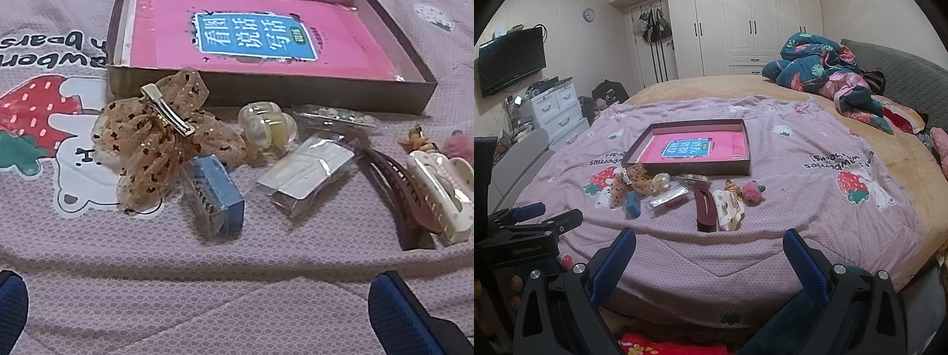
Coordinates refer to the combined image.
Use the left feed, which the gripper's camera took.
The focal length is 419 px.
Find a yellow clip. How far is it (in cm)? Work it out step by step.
Location: (267, 129)
Edges: (246, 138), (292, 118)
Size in the image = √((292 - 246)² + (138 - 118)²) = 50 px
Physical size ≈ 3.6 cm
Depth = focal length × physical size / size in the image = 419 × 3.6 / 50 = 30.2 cm
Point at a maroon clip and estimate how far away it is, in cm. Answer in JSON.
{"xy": [390, 185], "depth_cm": 28.3}
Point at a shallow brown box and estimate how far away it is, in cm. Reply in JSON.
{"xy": [417, 92], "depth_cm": 34.8}
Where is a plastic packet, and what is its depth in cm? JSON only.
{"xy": [306, 172], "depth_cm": 28.0}
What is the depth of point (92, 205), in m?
0.27
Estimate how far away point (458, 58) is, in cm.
43.2
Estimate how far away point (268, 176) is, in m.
0.28
